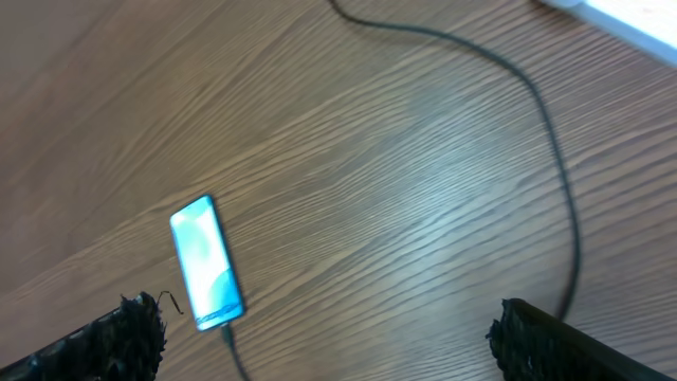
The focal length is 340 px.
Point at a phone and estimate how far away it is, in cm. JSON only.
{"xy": [217, 305], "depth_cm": 41.9}
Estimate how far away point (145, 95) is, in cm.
52.2
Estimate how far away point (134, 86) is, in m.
0.54
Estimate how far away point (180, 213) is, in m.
0.46
